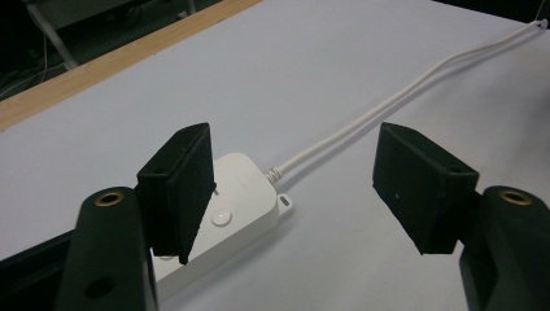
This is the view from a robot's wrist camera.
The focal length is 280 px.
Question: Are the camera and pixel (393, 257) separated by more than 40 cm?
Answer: No.

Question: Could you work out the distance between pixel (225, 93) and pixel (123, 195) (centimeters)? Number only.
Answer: 29.1

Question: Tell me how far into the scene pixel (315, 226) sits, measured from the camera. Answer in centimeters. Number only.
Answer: 23.5

